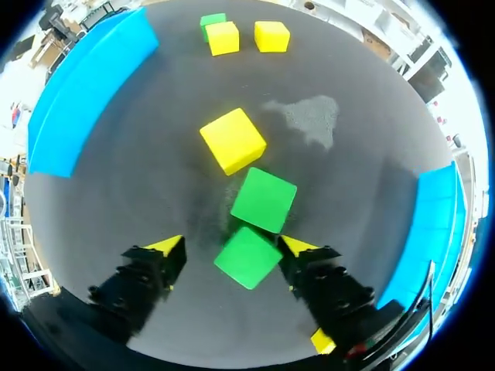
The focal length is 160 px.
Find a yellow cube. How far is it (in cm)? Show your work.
Pixel: (233, 140)
Opposite edges: (213, 154), (255, 127)
Apparent size = sqrt((255 - 213)^2 + (154 - 127)^2) = 50 px
Real size: about 2.9 cm
Distance = focal length * real size / apparent size = 160 * 2.9 / 50 = 9.3 cm
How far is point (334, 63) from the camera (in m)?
0.13
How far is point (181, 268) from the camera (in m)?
0.09
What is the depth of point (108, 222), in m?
0.12
